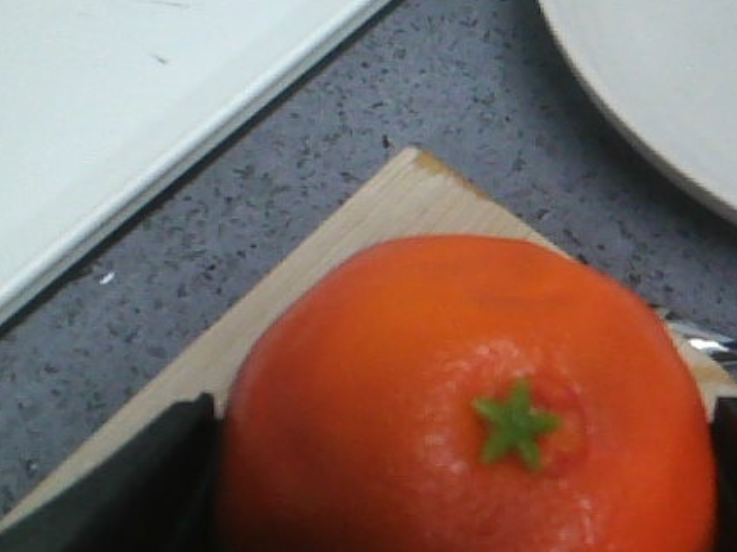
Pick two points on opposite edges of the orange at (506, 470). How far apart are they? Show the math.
Physical size ≈ 6.0 cm
Edge pixels: (222, 470), (714, 470)
Size in pixels = 714 − 222 = 492 px
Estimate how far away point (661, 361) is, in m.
0.10
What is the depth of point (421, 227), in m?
0.17
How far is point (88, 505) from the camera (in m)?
0.08
